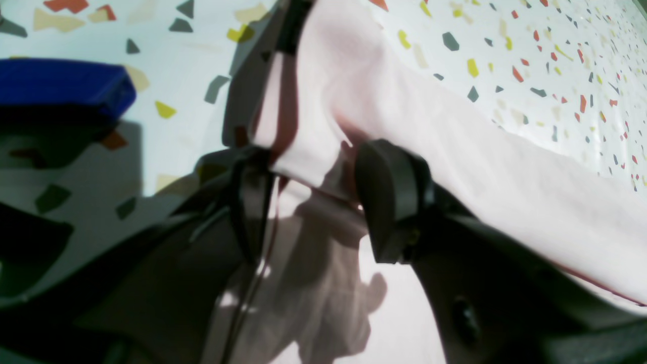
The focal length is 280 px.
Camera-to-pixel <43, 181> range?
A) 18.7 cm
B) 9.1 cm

B

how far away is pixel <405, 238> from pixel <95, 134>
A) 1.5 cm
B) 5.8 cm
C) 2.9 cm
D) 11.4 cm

D

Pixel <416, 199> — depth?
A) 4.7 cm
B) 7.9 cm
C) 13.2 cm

B

